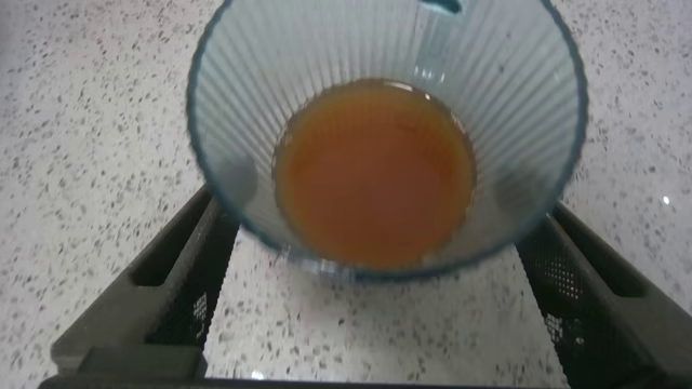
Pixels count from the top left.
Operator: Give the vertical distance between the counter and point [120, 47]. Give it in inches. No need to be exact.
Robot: 0 in
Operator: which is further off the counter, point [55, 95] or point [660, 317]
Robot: point [660, 317]
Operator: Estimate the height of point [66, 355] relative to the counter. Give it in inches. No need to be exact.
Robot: 4 in
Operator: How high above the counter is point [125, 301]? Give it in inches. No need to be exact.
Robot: 4 in
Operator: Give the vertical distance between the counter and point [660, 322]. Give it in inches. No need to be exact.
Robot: 4 in
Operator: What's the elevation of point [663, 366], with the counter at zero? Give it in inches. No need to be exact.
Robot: 4 in
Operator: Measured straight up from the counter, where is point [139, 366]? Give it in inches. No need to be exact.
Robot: 4 in
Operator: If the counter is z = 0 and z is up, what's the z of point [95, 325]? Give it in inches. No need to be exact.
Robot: 4 in
